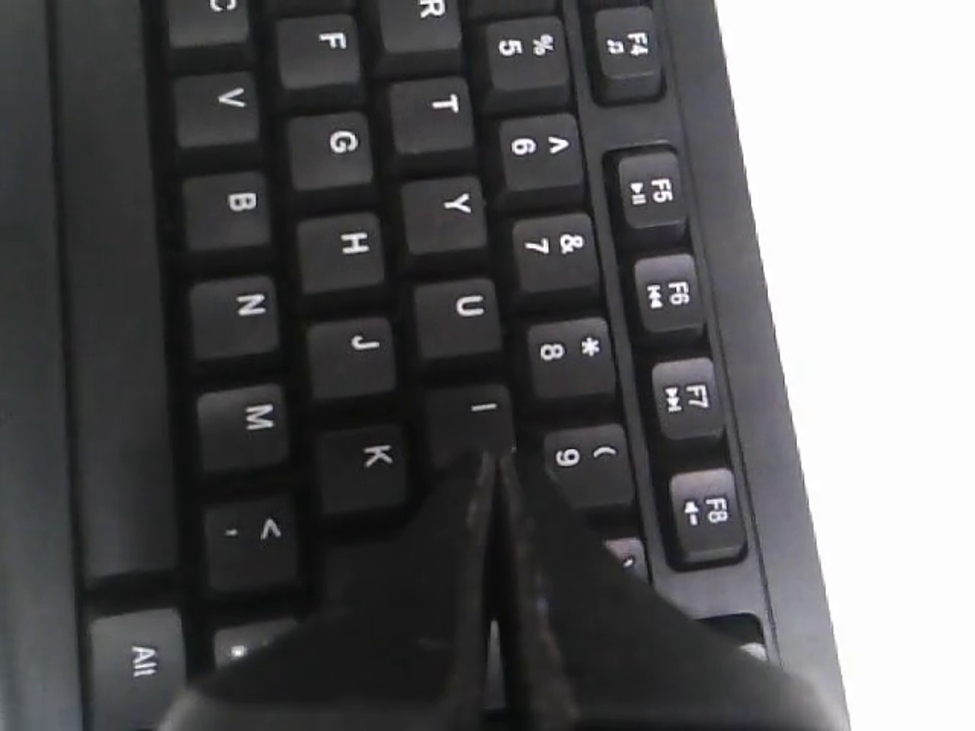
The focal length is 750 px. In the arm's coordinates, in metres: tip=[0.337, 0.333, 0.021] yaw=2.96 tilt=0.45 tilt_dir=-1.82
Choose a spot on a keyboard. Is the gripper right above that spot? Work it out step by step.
Keyboard: pixel (351, 244)
Spot straight below the gripper: (492, 537)
Offset right in the image: about -0.026 m
Offset up in the image: about 0.050 m
Image right, in the arm's axes = (cos(yaw), sin(yaw)) = (cos(2.96), sin(2.96)) = (-0.984, 0.181)
Image up, in the arm's axes = (-sin(yaw), cos(yaw)) = (-0.181, -0.984)
Move = offset right * image right + offset up * image up = -0.026 * (-0.984, 0.181) + 0.050 * (-0.181, -0.984) = (0.017, -0.054) m
New position = tip + move = (0.337, 0.333) + (0.017, -0.054) = (0.354, 0.279) m
Distance to move = sqrt(0.017^2 + (-0.054)^2) = 0.057 m
Lined up (within 0.02 m)? 0.057 >= 0.02, so no
